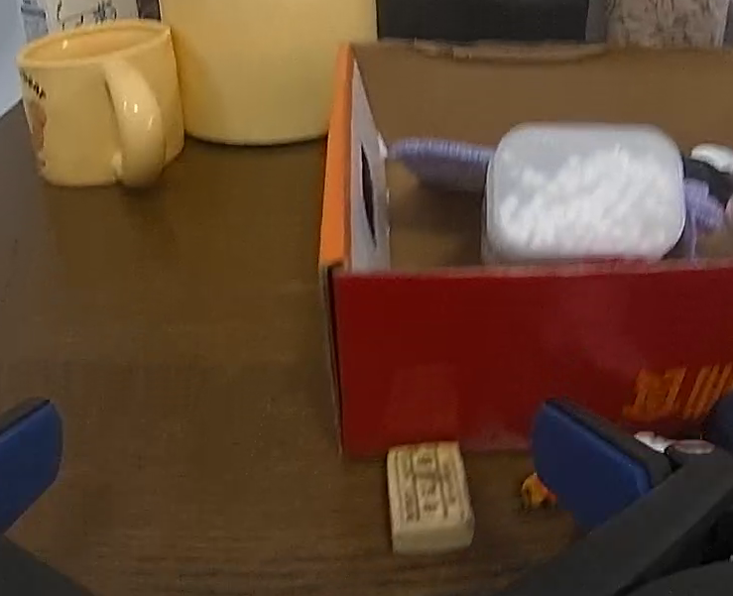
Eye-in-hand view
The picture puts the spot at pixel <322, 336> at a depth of 28.4cm.
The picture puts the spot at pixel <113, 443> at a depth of 23.7cm.
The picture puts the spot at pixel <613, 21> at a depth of 52.3cm.
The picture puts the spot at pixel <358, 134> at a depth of 30.0cm.
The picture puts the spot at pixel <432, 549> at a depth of 20.0cm.
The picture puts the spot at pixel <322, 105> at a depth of 43.3cm.
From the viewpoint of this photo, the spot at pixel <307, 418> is 24.7cm away.
